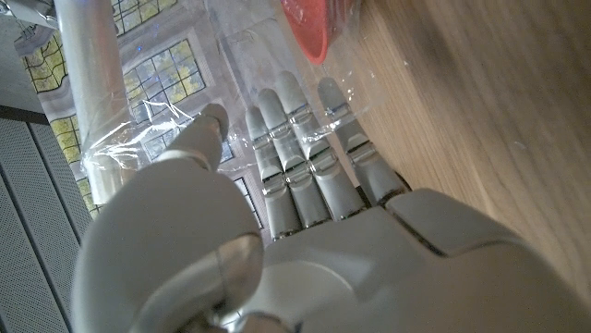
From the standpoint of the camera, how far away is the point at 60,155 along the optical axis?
4.412ft

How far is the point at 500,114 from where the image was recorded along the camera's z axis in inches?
4.74

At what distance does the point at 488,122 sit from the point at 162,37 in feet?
2.850

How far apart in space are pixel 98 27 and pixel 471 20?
31.5cm

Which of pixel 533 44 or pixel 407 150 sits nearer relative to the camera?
pixel 533 44

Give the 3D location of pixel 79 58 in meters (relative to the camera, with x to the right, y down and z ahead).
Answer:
(-0.208, -0.103, 0.203)

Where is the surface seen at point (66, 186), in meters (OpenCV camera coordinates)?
(-1.430, 0.084, 1.306)

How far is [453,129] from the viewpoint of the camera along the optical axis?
0.521ft

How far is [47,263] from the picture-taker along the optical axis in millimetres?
1094

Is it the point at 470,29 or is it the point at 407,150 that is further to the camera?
the point at 407,150

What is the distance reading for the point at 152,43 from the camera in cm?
68.6

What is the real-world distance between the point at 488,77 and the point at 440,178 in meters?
0.104

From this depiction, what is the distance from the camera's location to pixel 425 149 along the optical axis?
204 millimetres

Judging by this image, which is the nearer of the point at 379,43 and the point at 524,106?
the point at 524,106

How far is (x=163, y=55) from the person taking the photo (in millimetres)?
681

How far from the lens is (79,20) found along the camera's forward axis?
20.1 centimetres

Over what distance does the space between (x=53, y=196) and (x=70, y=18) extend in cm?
161.5

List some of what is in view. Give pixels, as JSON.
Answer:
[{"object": "bowl", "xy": [314, 27]}, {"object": "film", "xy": [148, 129]}]
